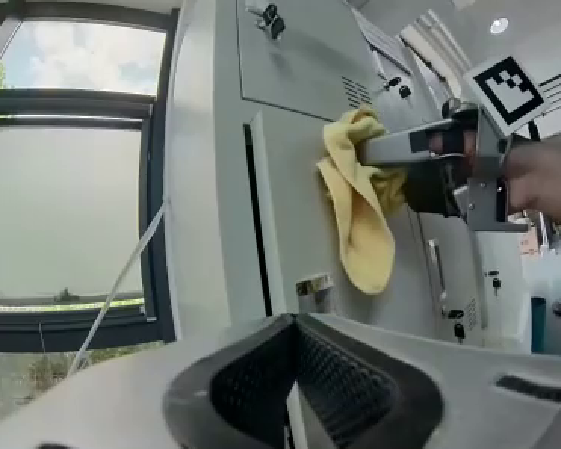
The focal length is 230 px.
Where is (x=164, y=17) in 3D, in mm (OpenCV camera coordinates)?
(-690, -1175, 930)

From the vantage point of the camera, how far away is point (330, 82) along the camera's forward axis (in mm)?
294

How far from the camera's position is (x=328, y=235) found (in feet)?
0.69

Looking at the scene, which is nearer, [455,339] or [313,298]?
[313,298]

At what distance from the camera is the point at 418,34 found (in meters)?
2.62

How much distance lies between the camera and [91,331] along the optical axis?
0.43 meters

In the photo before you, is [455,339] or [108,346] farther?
[108,346]

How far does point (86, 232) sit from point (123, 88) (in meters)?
0.66

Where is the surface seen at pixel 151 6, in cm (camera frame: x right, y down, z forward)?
(-75.4, -121.9, 86.8)

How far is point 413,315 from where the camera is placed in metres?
0.28

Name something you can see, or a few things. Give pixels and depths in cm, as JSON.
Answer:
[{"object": "cloth", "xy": [356, 203], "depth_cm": 21.2}]

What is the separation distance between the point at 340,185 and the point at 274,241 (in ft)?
0.27

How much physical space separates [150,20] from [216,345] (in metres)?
1.60

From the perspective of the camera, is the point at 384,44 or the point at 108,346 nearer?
the point at 384,44

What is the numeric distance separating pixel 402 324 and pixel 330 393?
0.750 ft

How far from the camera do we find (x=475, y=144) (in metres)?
0.15

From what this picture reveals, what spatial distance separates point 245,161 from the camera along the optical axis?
0.659 ft

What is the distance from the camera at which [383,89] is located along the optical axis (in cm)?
38.8
